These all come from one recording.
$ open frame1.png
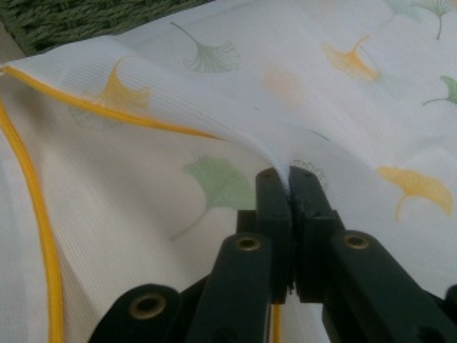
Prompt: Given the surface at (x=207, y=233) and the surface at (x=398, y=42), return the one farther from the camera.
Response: surface at (x=398, y=42)

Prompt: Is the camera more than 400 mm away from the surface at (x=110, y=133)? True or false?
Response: false

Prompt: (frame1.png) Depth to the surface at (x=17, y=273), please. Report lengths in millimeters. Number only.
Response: 169

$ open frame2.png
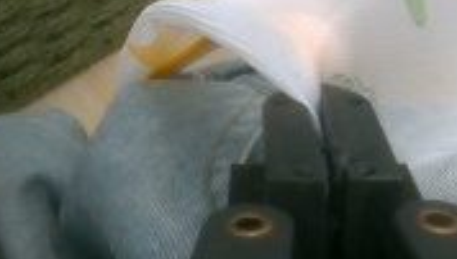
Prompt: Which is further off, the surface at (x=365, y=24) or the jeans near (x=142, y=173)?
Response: surface at (x=365, y=24)

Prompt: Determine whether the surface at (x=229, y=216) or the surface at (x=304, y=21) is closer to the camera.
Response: surface at (x=229, y=216)

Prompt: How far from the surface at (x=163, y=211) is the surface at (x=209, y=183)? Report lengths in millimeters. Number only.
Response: 12

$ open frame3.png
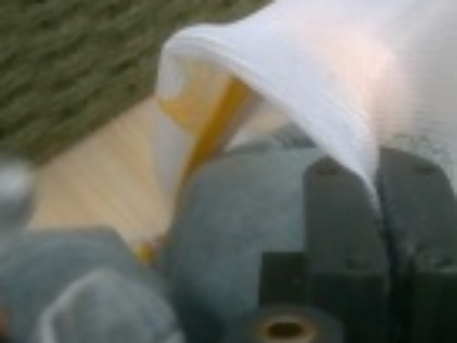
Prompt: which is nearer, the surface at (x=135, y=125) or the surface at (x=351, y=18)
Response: surface at (x=351, y=18)

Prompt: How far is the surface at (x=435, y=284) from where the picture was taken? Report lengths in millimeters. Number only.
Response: 77

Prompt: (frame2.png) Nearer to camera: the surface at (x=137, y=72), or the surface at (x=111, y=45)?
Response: surface at (x=137, y=72)

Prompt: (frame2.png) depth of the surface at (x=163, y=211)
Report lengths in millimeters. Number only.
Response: 126

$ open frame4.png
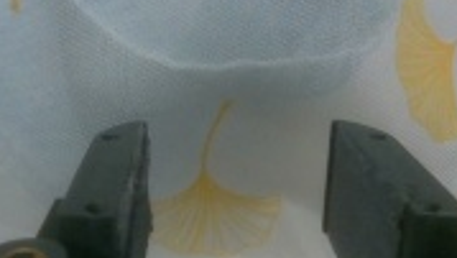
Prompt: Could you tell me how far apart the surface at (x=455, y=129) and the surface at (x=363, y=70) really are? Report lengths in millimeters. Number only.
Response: 38

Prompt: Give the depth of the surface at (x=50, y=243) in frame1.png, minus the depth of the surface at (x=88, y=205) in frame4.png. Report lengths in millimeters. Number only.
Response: 98

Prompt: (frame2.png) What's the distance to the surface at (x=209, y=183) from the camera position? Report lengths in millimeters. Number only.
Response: 127

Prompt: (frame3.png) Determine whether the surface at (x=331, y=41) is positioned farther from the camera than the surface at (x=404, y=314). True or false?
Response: true

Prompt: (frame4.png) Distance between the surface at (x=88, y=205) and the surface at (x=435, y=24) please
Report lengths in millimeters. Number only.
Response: 140

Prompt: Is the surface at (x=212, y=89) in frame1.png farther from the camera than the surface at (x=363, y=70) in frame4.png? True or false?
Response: true

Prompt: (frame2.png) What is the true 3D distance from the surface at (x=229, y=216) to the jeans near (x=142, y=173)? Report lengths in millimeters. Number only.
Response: 69

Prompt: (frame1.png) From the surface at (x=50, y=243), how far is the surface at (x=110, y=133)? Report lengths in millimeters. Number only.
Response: 74

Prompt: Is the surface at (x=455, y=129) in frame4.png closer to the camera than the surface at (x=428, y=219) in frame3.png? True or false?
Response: false

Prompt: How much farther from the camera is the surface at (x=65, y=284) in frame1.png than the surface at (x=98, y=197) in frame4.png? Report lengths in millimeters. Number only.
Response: 89

